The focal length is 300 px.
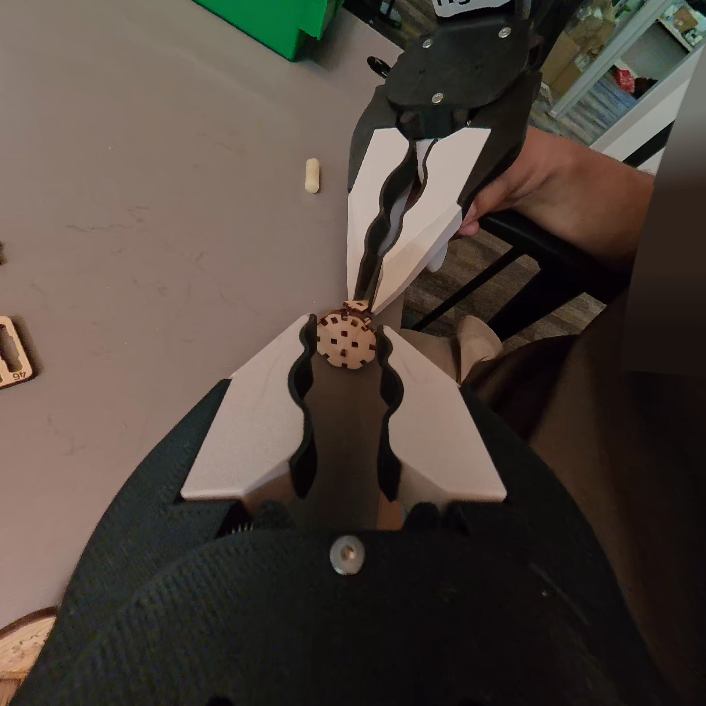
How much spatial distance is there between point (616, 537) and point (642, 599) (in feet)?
0.078

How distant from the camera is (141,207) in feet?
0.521

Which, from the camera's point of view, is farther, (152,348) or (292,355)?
(152,348)

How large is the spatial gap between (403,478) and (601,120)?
502.6 cm

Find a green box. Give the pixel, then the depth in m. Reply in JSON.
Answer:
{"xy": [275, 22], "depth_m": 0.238}

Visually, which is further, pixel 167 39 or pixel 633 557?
pixel 167 39

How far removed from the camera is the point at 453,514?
2.49 inches

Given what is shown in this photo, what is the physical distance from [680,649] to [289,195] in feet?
0.986

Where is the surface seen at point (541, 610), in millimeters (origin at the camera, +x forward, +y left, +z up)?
(44, -28, -38)

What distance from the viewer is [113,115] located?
0.566ft

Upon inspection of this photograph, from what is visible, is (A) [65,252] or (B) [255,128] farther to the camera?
(B) [255,128]

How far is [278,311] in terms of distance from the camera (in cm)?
16.9

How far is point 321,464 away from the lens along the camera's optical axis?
0.485 ft

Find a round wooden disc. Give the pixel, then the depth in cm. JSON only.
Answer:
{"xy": [345, 345], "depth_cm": 15.2}

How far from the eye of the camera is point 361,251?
0.502 ft

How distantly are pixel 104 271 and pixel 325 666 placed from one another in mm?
172

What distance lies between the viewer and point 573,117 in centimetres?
304.8

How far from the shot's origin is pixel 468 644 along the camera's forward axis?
4.1cm

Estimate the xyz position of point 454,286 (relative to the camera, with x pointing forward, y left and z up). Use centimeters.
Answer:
(138.2, -47.4, 31.1)
